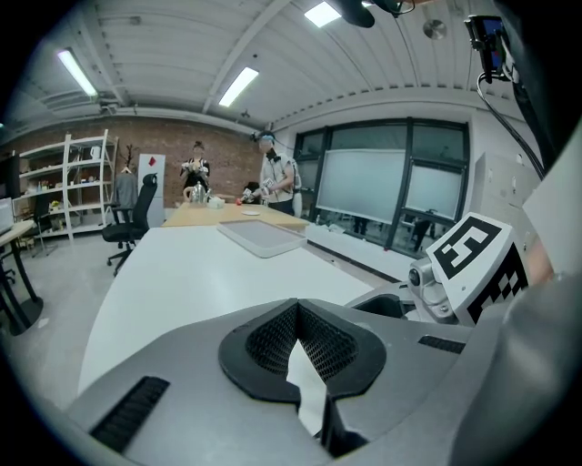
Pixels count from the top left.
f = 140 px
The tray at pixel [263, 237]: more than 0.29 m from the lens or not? yes
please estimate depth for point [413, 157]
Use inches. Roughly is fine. Estimated at 59 in.
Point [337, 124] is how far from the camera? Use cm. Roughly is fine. It's 235 cm away.
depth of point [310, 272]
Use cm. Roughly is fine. 39 cm from the camera.
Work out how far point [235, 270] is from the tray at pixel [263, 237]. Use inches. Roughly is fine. Around 10 in, point to point.
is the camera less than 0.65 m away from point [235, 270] yes
